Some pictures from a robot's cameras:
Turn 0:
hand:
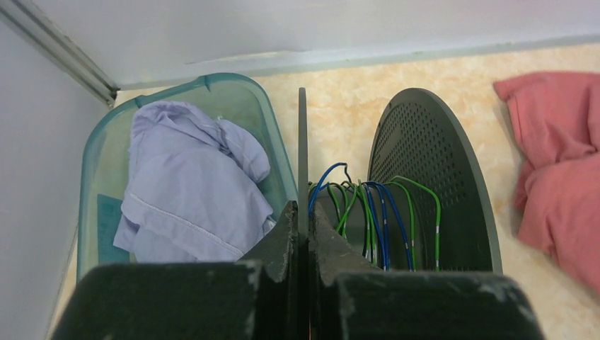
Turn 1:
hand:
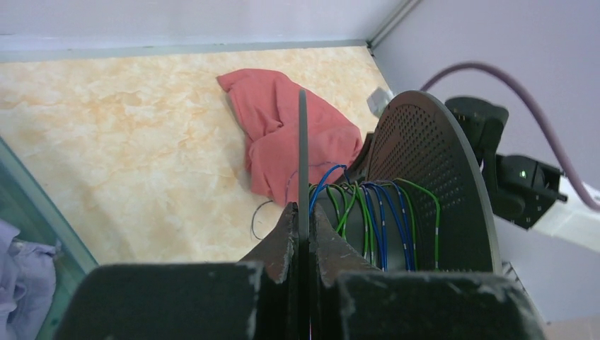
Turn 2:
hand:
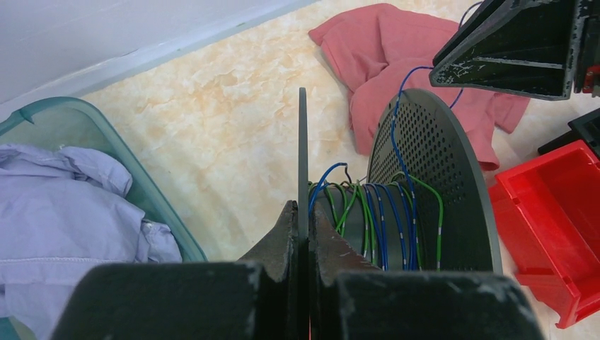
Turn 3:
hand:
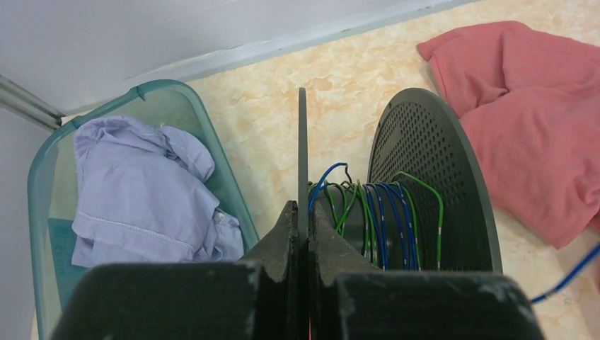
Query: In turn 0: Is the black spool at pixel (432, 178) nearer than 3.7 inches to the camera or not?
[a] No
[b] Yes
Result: a
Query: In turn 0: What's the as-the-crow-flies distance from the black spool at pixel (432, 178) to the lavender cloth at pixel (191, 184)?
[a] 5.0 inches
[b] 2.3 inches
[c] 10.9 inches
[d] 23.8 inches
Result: c
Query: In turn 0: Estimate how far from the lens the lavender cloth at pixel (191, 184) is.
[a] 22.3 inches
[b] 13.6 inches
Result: b
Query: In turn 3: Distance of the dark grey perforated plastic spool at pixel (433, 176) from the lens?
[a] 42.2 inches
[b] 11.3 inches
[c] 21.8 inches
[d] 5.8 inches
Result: d
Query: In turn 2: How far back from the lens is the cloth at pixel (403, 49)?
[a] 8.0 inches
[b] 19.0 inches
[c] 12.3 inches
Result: b
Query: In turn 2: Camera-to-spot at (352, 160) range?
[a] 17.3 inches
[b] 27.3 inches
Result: a
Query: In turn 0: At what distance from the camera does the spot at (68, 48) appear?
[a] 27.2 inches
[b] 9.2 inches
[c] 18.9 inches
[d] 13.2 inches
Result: c
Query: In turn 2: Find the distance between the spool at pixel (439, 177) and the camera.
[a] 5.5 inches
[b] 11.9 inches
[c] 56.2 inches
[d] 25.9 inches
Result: a
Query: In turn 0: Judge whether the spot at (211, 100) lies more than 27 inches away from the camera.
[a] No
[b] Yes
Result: a
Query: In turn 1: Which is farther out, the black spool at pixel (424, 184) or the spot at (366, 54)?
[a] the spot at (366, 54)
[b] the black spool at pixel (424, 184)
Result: a
